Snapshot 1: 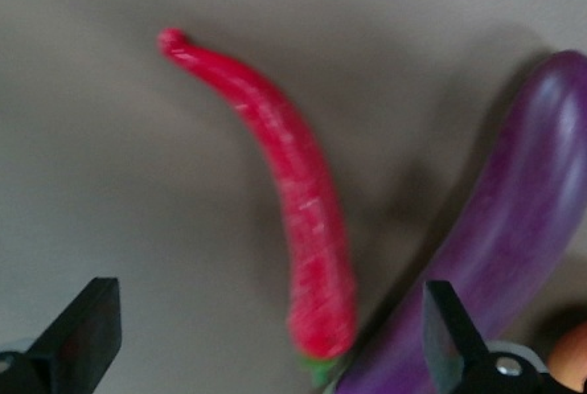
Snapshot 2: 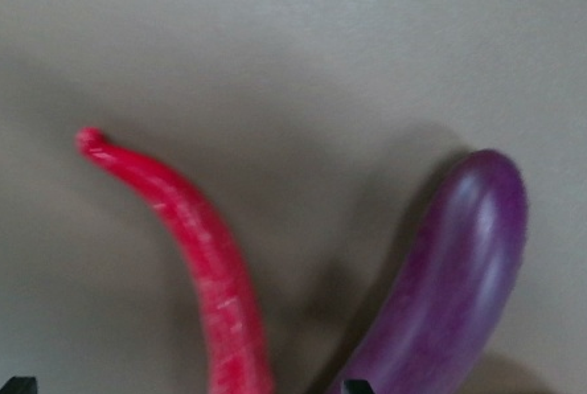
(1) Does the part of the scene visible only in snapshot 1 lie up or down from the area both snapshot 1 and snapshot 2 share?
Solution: down
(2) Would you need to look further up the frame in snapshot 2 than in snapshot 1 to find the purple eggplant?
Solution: no
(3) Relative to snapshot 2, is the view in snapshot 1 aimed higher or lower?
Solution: lower
